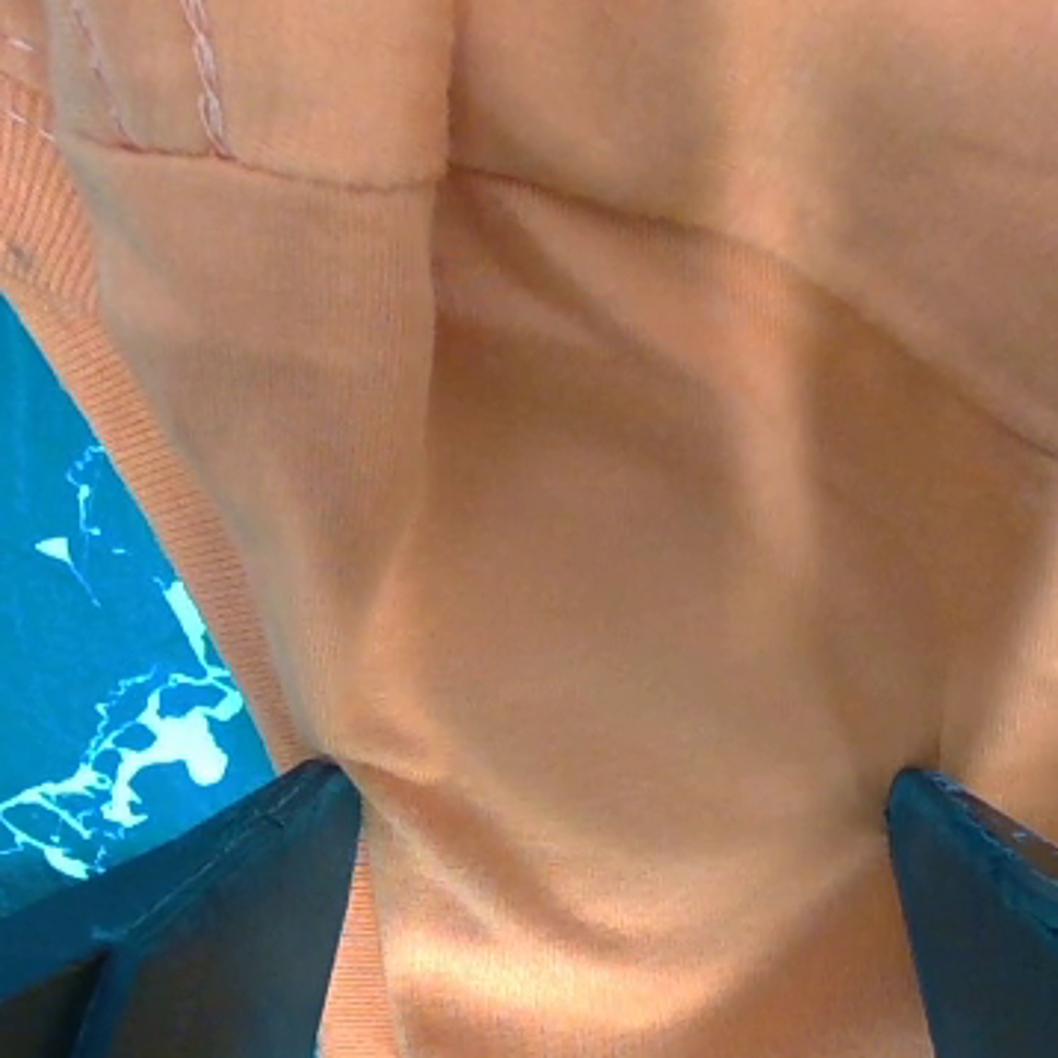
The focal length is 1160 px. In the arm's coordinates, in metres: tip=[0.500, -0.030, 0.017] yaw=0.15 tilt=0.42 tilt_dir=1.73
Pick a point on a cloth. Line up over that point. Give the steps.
Cloth: pixel (681, 379)
Spot straight below the gripper: (622, 789)
Offset right in the image ≈ 0.006 m
Offset up in the image ≈ 0.056 m
Image right, in the arm's axes = (cos(yaw), sin(yaw)) = (cos(0.15), sin(0.15)) = (0.989, 0.149)
Image up, in the arm's axes = (-sin(yaw), cos(yaw)) = (-0.149, 0.989)
Move = offset right × image right + offset up × image up = 0.006 × (0.989, 0.149) + 0.056 × (-0.149, 0.989) = (-0.002, 0.056) m
New position = tip + move = (0.500, -0.030) + (-0.002, 0.056) = (0.498, 0.026) m
Distance to move = √((-0.002)² + 0.056²) = 0.056 m
Lined up to begin with (within 0.02 m)? 0.056 ≥ 0.02, so no
